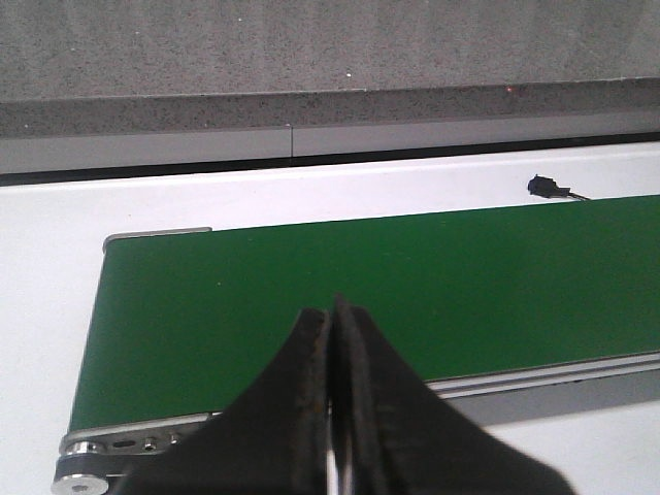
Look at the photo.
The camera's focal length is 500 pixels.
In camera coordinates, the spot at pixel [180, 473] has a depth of 5.6 cm.
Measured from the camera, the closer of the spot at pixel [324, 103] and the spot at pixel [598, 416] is the spot at pixel [598, 416].
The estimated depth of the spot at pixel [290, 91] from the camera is 51.4 cm.
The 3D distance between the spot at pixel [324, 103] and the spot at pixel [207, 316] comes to 27.8 cm.
